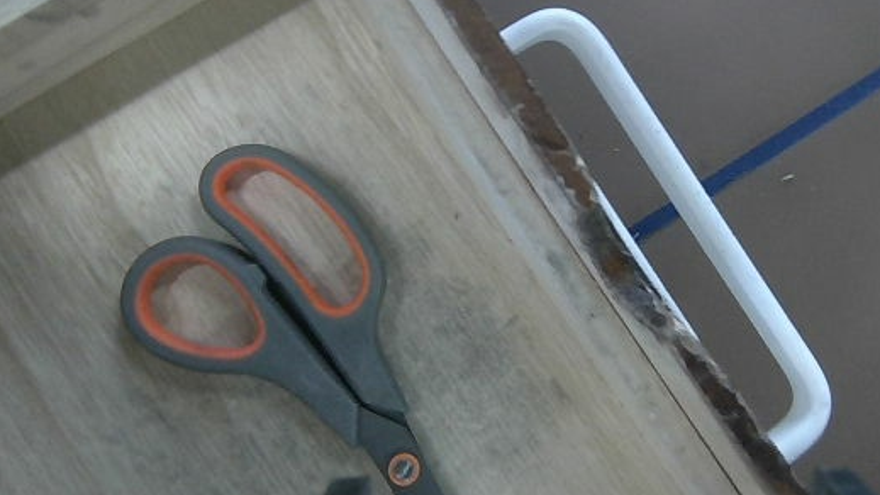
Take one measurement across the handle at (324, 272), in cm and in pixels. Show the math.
True size ≈ 3.5 cm
Endpoints: (285, 305), (369, 236)
Apparent size = √((369 - 285)² + (305 - 236)²) = 109 px
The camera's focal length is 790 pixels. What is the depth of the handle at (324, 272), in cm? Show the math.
Distance = focal length × true size / apparent size = 790 × 3.5 / 109 = 25.4 cm
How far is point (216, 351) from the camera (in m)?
0.253
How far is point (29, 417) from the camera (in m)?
0.251
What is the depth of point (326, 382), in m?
0.257
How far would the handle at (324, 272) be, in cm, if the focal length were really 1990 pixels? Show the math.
Distance = focal length × true size / apparent size = 1990 × 3.5 / 109 = 63.9 cm
